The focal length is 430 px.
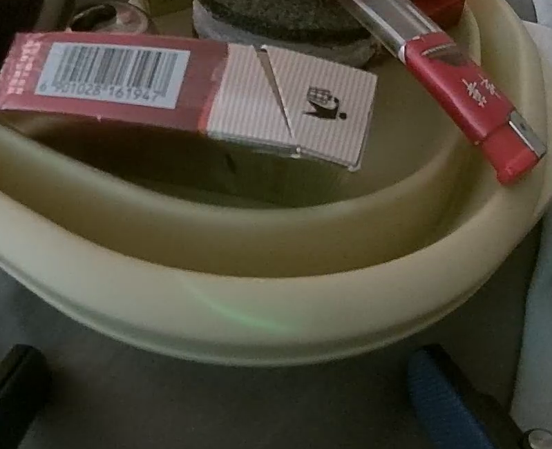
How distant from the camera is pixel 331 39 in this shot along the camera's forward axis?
0.385ft

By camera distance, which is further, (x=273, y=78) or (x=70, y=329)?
(x=70, y=329)

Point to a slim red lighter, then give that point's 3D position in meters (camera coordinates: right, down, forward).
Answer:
(472, 86), at (0.054, -0.037, 0.102)

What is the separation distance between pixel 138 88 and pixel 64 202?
1.25 inches

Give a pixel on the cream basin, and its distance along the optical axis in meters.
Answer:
(231, 300), 0.071 meters

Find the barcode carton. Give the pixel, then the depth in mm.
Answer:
(182,92), 87 mm

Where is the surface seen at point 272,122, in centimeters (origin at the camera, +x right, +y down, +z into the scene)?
(0.0, -2.1, 8.6)

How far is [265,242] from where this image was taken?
0.306 feet

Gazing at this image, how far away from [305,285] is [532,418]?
0.122m

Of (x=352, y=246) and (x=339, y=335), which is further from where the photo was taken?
(x=352, y=246)

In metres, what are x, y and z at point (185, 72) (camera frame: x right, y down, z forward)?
(-0.019, -0.034, 0.088)

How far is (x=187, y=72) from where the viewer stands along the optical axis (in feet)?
0.289

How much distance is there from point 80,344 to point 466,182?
0.422 feet

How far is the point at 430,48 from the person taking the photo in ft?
0.345

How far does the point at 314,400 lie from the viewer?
12.4cm

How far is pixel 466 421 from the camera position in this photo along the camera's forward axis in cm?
8.6

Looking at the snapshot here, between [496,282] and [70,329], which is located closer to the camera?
[70,329]

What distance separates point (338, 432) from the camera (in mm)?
119

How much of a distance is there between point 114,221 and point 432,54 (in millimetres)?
93

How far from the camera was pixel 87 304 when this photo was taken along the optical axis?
7.0cm
